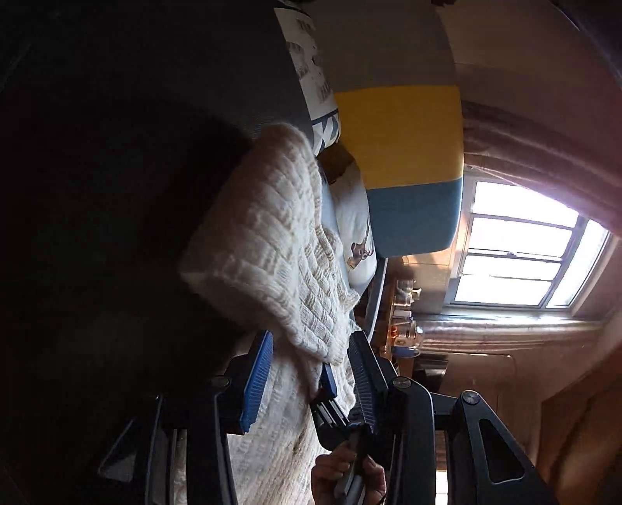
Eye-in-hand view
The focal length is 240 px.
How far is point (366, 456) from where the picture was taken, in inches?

Close to 8.6 in.

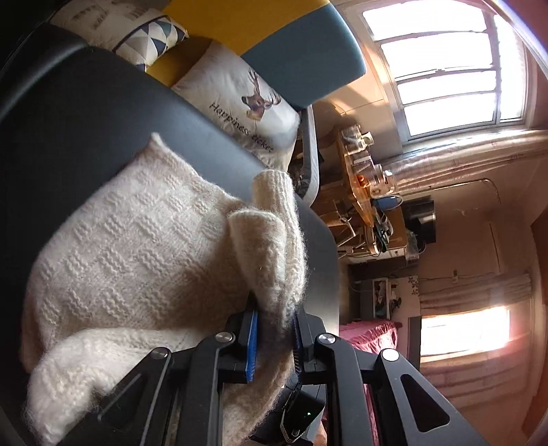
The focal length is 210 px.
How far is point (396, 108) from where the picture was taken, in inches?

Close to 39.8 in.

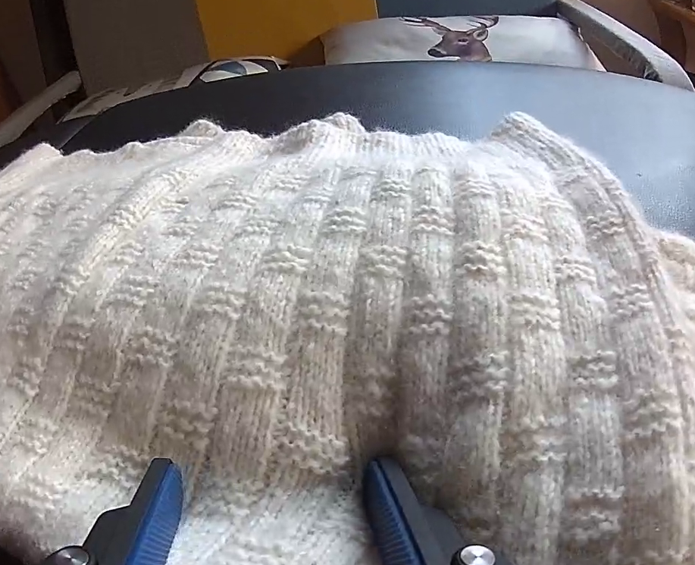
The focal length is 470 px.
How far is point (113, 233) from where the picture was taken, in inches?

Close to 6.4 in.

